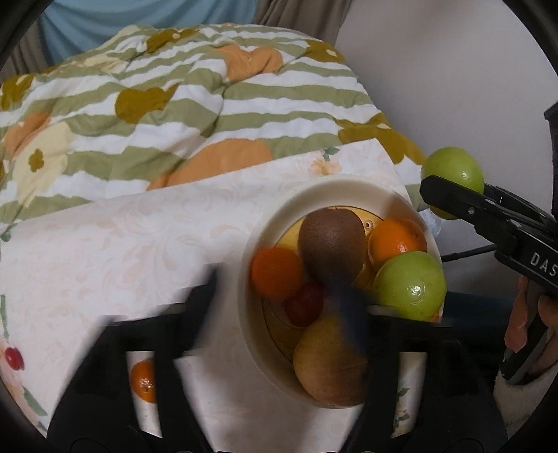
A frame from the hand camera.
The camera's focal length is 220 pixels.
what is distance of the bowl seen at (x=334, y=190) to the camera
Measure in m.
Around 0.184 m.
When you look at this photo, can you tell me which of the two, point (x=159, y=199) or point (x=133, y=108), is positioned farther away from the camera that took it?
Point (x=133, y=108).
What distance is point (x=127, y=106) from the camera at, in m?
Around 0.379 m.
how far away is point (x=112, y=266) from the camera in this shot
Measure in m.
Around 0.144 m.
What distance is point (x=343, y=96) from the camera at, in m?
Around 0.566 m.
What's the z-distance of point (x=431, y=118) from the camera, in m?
Around 0.534 m.
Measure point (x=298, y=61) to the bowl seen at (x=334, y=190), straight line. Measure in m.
Around 0.667 m.
